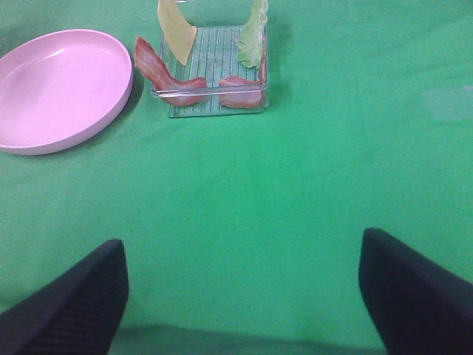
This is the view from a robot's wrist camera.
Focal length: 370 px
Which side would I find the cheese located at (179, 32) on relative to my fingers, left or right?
left

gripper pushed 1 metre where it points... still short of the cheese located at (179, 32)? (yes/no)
No.

